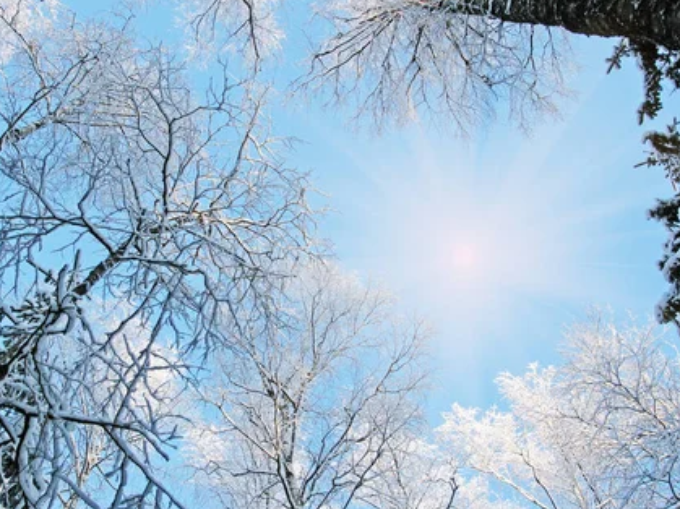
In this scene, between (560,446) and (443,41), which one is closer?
(443,41)

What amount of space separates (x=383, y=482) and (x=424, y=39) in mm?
6194

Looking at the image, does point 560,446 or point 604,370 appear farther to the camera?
point 560,446

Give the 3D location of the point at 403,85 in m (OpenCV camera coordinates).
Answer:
(0.74, -2.00, 6.28)

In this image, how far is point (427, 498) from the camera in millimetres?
8719

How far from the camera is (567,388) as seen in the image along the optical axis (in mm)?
7155

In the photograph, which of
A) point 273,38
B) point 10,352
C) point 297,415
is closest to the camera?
point 10,352

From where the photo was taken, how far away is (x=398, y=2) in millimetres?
5580

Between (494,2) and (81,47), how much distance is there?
431cm

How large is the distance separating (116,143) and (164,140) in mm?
413

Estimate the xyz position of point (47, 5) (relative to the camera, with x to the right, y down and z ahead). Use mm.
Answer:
(-4604, -3897, 8122)

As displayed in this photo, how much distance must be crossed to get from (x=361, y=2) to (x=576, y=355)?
5.66 meters

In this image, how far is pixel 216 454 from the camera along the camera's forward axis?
7.23 m

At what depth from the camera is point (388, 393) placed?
260 inches

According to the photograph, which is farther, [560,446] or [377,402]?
[560,446]

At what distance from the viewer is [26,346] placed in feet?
6.57

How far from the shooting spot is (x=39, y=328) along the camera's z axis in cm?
189

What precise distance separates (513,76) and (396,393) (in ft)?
13.2

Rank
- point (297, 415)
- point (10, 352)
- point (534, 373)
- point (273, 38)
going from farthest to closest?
point (534, 373) > point (273, 38) > point (297, 415) > point (10, 352)

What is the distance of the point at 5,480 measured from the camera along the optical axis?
6.54ft

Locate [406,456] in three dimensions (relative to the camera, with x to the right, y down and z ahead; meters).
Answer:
(1.01, 3.12, 7.78)

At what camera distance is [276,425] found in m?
5.02

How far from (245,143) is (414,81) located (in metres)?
2.60
